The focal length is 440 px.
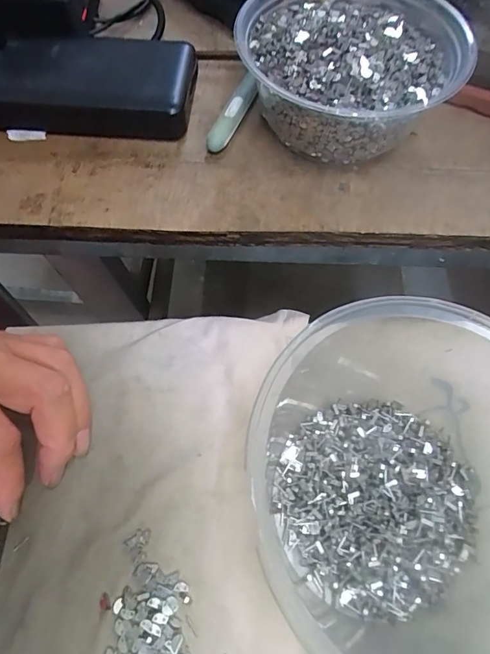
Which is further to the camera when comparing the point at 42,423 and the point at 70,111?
the point at 70,111

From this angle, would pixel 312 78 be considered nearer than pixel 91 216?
Yes

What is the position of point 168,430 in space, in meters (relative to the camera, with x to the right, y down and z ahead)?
(-0.040, 0.054, 0.233)

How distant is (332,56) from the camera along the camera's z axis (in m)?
0.24

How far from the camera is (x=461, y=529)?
0.22m

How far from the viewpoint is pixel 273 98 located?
24.9 centimetres

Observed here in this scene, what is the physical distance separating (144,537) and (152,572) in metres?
0.01

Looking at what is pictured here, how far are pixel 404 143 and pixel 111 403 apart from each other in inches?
9.65

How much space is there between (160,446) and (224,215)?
0.453ft

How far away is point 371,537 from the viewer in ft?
0.69

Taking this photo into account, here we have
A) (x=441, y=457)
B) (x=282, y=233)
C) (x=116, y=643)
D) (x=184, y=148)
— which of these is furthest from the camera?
(x=184, y=148)

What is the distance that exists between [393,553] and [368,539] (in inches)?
0.51

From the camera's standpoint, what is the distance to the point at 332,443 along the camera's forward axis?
8.97 inches

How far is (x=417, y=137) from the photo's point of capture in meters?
0.29

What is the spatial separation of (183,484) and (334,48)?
9.87 inches

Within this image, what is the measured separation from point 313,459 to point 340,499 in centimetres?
2.2

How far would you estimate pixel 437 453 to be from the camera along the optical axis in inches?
8.92

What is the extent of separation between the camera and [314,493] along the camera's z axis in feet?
0.71

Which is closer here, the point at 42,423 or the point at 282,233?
the point at 42,423

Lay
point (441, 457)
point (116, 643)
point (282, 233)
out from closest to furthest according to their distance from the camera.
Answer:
point (116, 643) < point (441, 457) < point (282, 233)

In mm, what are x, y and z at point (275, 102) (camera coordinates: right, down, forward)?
(18, -130, 250)

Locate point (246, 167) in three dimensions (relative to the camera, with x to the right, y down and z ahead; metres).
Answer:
(0.001, -0.104, 0.280)

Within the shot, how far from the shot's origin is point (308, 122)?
243 mm
